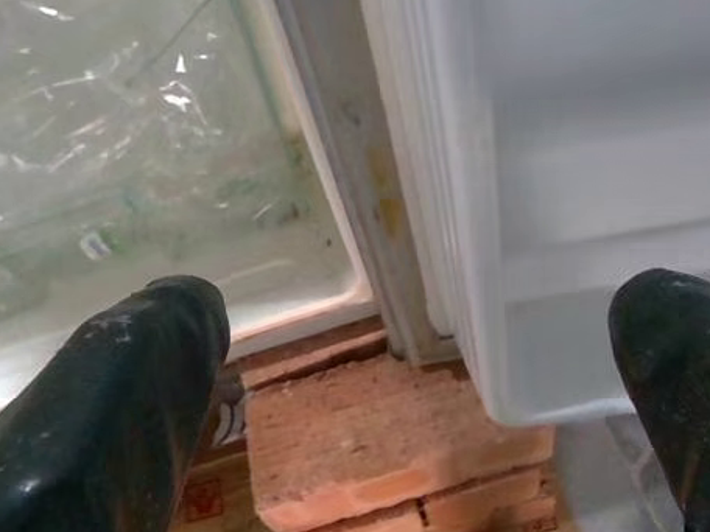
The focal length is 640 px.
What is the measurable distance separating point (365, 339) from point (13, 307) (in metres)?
0.276

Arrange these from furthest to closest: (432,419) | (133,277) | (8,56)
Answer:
1. (133,277)
2. (432,419)
3. (8,56)

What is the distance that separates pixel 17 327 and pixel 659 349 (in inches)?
20.07

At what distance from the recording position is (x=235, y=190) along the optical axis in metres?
0.467

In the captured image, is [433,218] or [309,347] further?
[309,347]

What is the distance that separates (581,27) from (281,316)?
28.3 cm

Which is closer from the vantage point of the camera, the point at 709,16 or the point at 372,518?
the point at 709,16

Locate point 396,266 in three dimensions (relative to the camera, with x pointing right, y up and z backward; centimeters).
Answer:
(2.3, -0.1, -34.1)

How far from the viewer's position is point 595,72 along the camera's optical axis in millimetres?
252

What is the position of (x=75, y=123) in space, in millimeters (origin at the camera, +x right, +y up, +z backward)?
(-174, 89, -399)

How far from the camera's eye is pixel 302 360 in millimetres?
476

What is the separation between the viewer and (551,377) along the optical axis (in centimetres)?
29.4

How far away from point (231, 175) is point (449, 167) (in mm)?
291

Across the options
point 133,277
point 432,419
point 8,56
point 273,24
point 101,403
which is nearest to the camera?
point 101,403

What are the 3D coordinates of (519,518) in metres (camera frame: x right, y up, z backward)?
(0.143, -0.221, -0.534)

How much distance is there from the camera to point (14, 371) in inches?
18.38

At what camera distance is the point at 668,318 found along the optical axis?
0.267 ft

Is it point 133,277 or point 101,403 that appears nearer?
point 101,403

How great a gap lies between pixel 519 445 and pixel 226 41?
1.055 feet

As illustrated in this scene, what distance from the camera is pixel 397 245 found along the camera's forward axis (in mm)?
326

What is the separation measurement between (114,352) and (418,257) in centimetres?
26.5

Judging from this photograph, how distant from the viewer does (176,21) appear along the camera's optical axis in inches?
14.17

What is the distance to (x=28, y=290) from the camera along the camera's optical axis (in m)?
0.494
